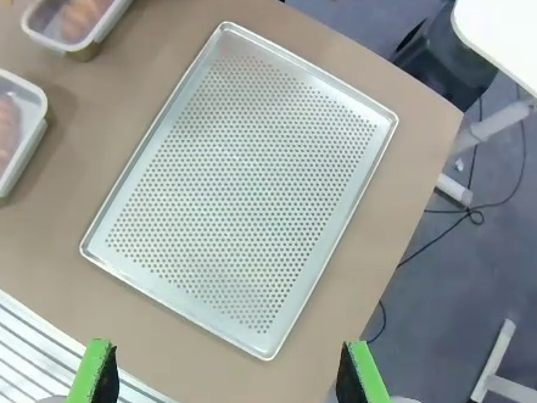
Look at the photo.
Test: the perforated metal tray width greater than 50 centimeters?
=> no
